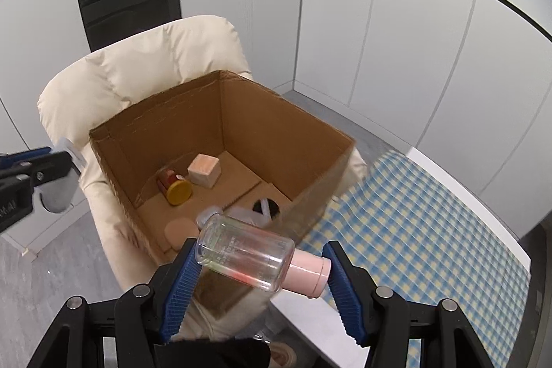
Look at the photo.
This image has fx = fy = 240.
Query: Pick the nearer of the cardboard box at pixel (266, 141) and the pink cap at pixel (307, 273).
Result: the pink cap
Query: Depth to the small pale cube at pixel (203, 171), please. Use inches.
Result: around 18.8 inches
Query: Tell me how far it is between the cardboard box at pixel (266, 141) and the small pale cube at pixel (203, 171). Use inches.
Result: around 5.5 inches
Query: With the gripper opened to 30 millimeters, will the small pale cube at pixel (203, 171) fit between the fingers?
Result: nope
